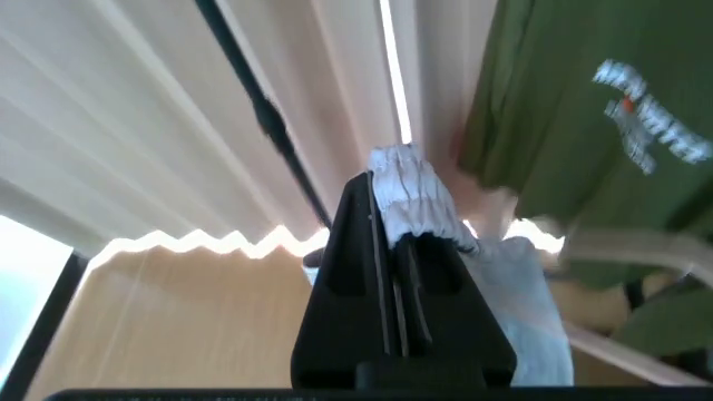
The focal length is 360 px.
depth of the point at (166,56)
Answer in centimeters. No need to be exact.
60 cm.

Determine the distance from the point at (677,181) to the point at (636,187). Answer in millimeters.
55 mm.

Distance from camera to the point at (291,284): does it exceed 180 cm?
No.

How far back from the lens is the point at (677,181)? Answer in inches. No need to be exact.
16 in.

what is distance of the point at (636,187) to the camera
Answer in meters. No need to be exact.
0.47 m.

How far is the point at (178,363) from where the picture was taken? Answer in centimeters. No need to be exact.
122 cm.

